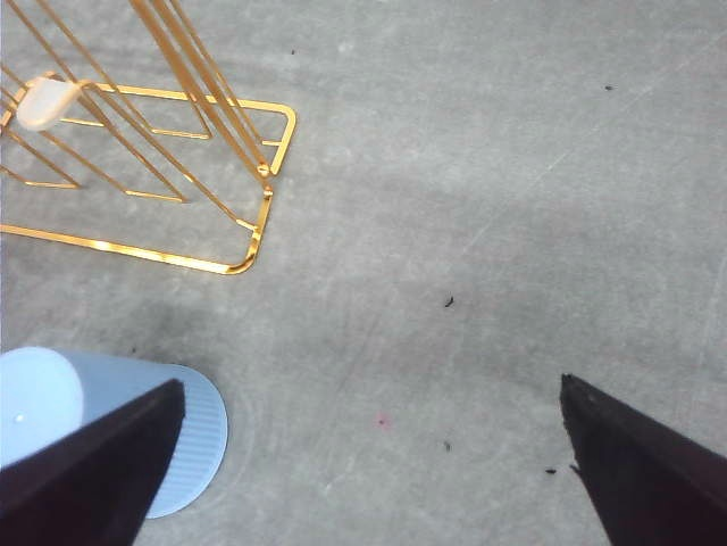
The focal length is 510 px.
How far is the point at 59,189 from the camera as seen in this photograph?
1.198 ft

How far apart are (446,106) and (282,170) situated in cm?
12.0

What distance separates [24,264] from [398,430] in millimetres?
272

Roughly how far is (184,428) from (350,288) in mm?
208

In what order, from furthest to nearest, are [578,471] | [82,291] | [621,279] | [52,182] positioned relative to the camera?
1. [52,182]
2. [82,291]
3. [621,279]
4. [578,471]

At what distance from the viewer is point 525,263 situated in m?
0.304

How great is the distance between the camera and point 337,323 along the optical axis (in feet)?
1.001

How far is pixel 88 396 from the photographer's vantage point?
201mm

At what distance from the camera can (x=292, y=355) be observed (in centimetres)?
30.1

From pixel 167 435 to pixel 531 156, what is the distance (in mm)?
288

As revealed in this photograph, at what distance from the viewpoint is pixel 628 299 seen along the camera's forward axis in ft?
0.949

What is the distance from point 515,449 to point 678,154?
0.206 m

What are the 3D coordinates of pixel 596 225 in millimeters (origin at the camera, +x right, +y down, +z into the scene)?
(133, -27, 307)

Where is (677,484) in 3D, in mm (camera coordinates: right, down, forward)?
(46, 32, 77)

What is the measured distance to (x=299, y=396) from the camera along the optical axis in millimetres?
293

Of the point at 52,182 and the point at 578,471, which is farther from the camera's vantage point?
the point at 52,182

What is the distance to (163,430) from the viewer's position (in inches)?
3.97

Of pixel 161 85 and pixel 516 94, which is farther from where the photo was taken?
pixel 161 85

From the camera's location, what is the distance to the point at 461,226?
318 mm

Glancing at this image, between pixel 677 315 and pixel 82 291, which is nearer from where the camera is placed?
pixel 677 315

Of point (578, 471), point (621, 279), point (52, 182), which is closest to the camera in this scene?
point (578, 471)

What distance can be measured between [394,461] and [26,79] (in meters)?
0.406

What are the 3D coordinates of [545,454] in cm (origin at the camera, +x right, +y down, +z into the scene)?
(8.9, 9.4, 26.6)
